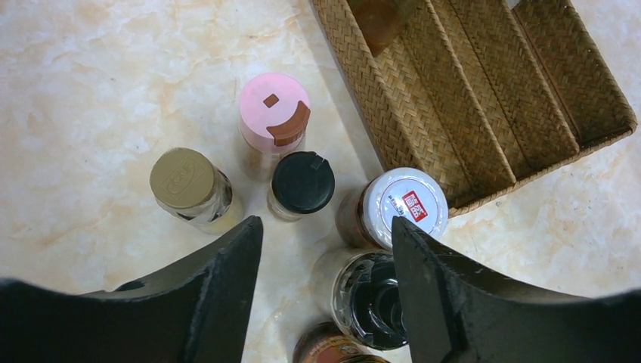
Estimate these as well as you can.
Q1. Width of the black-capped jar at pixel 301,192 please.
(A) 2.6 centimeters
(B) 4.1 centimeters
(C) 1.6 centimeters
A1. (B)

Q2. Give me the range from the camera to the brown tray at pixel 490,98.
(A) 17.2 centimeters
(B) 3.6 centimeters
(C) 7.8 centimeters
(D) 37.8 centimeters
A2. (D)

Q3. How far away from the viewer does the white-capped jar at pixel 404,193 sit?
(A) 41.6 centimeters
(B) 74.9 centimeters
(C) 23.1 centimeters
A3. (C)

